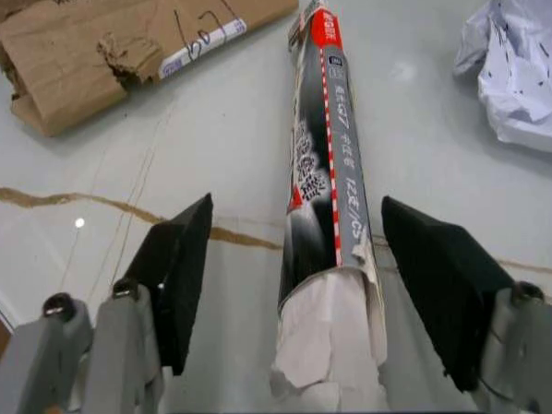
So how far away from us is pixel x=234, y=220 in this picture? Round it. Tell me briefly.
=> In camera coordinates, pixel x=234, y=220 has a depth of 13 cm.
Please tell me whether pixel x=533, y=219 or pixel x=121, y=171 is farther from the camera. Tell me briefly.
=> Between pixel x=533, y=219 and pixel x=121, y=171, the one lying at greater depth is pixel x=121, y=171.
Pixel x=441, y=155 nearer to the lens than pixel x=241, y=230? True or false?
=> False
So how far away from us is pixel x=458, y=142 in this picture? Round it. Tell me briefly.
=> Relative to the camera, pixel x=458, y=142 sits at a depth of 16 cm.
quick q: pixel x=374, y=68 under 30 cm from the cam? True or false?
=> True
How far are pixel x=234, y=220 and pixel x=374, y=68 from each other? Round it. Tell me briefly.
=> The straight-line distance between pixel x=234, y=220 and pixel x=374, y=68 is 13 cm.
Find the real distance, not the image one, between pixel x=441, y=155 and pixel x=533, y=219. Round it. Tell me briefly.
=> A string stretched from pixel x=441, y=155 to pixel x=533, y=219 would measure 4 cm.
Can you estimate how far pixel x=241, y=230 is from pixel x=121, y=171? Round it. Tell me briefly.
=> The actual distance between pixel x=121, y=171 and pixel x=241, y=230 is close to 7 cm.
